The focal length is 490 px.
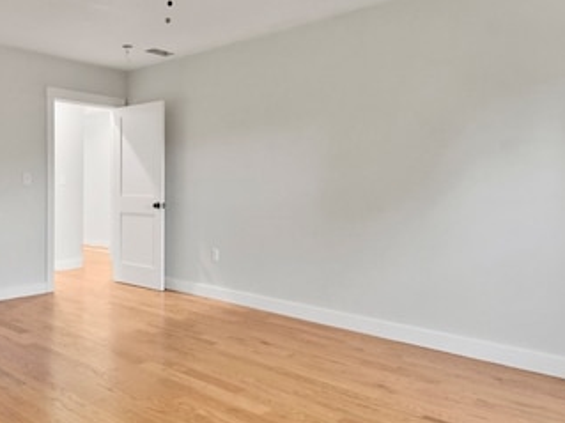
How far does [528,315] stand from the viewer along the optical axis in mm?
3530

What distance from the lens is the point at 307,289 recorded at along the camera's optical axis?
4466 mm

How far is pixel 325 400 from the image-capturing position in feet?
9.28

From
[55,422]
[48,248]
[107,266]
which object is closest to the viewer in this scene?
[55,422]

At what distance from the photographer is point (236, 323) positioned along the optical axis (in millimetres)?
4257

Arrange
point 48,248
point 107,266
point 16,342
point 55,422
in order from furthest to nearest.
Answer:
1. point 107,266
2. point 48,248
3. point 16,342
4. point 55,422

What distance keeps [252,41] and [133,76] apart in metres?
1.80

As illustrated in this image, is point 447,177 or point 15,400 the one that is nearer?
point 15,400

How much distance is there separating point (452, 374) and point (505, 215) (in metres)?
1.10

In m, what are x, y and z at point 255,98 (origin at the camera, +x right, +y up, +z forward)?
(-0.29, 1.11, 4.71)

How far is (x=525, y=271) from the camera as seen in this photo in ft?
11.5

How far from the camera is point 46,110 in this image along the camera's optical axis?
483cm

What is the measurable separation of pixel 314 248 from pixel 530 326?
5.34ft

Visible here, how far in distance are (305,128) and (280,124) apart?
27 cm

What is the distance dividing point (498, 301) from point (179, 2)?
313 centimetres

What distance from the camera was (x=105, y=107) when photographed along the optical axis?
5507mm

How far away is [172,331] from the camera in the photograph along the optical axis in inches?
152

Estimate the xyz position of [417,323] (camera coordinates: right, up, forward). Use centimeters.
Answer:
(96, -83, 394)

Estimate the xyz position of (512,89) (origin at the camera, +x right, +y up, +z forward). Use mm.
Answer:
(1465, 816, 3517)

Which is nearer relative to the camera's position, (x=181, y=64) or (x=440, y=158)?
(x=440, y=158)

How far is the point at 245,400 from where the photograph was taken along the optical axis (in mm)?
2741

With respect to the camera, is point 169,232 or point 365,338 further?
point 169,232

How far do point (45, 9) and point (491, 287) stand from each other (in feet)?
12.8
